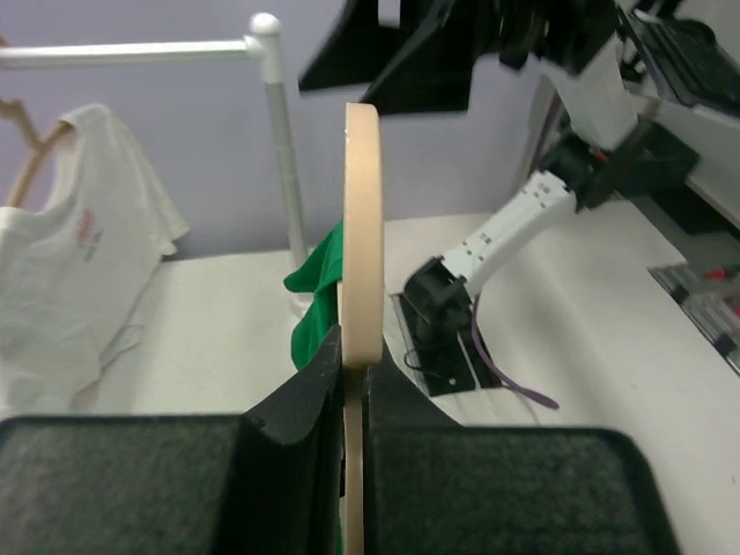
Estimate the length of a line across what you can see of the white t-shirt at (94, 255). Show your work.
True size ≈ 36.6 cm
Opposite edges: (94, 105), (94, 380)
Size in the image = 380 - 105 = 275 px
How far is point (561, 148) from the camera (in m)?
0.604
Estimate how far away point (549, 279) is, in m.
0.836
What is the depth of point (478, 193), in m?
0.908
